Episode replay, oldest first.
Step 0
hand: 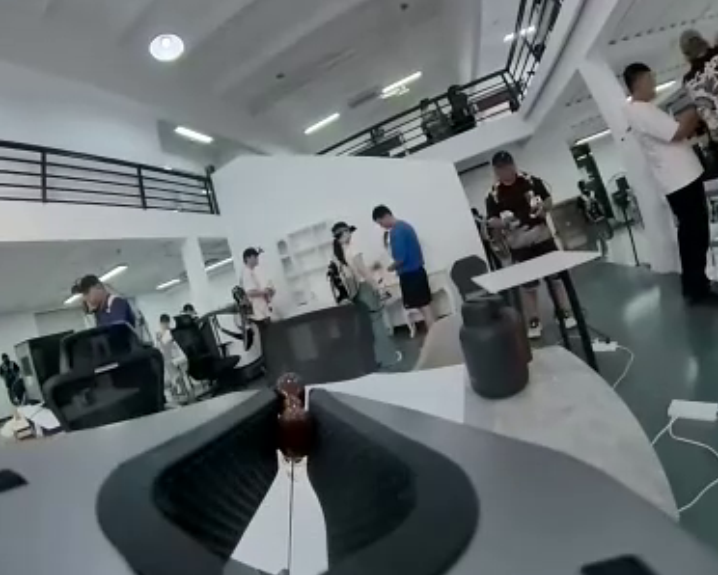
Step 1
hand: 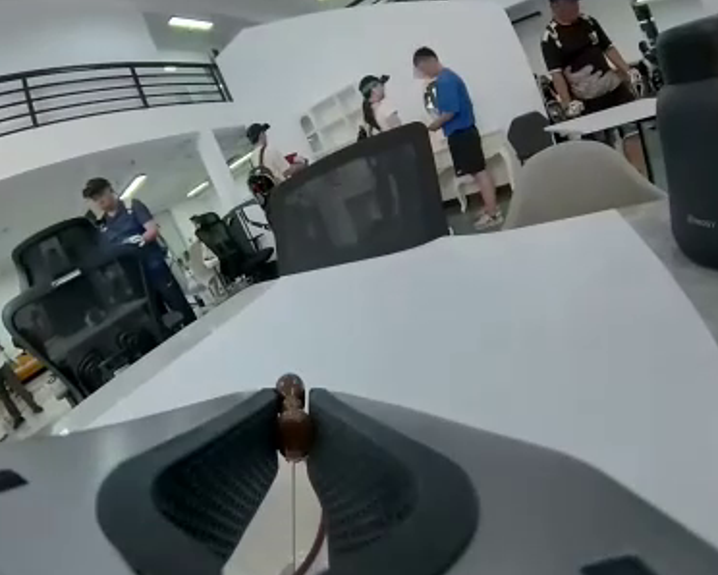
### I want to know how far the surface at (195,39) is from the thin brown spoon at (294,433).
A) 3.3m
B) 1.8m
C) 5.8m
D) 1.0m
C)

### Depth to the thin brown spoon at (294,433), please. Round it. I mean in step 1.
0.1m

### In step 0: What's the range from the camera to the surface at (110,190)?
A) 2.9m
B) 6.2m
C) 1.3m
A)

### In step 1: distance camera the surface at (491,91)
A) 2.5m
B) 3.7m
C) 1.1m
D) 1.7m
A)

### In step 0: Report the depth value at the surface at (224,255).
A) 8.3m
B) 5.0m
B)

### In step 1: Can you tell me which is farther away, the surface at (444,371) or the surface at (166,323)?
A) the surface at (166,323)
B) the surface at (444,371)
A)

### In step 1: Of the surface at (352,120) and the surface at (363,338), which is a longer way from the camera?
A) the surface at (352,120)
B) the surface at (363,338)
A)

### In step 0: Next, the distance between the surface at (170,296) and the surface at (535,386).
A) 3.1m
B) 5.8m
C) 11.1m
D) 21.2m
B)

